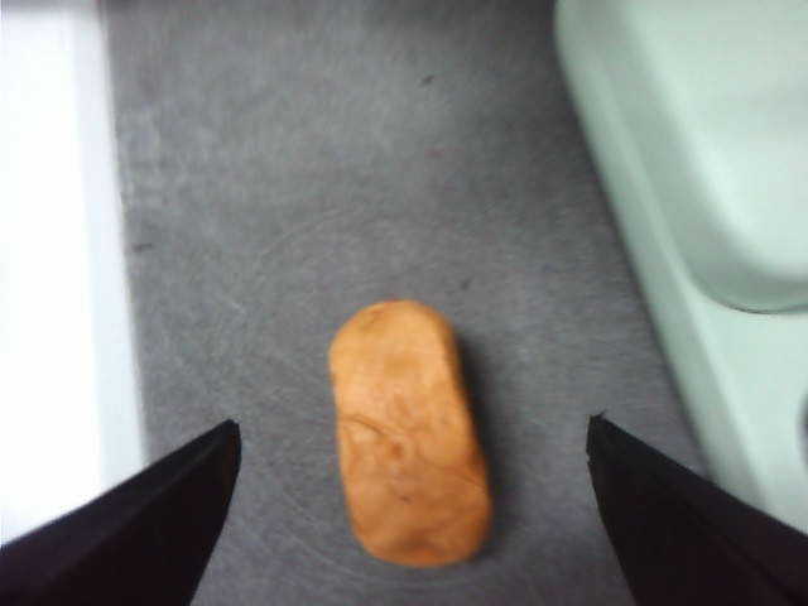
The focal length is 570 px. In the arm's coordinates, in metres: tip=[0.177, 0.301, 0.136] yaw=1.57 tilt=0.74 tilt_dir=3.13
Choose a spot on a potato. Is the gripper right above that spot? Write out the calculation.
Potato: pixel (410, 457)
Spot straight below the gripper: (411, 467)
Error right in the image ≈ -0.001 m
Error up in the image ≈ 0.004 m
Image right, in the arm's axes = (cos(yaw), sin(yaw)) = (cos(1.57), sin(1.57)) = (0.001, 1.000)
Image up, in the arm's axes = (-sin(yaw), cos(yaw)) = (-1.000, 0.001)
Move = error right × image right + error up × image up = -0.001 × (0.001, 1.000) + 0.004 × (-1.000, 0.001) = (-0.004, -0.001) m
Target = tip + move = (0.177, 0.301) + (-0.004, -0.001) = (0.173, 0.300) m
Distance to move = √((-0.004)² + (-0.001)²) = 0.004 m
Lined up (within 0.02 m)? 0.004 < 0.02, so yes
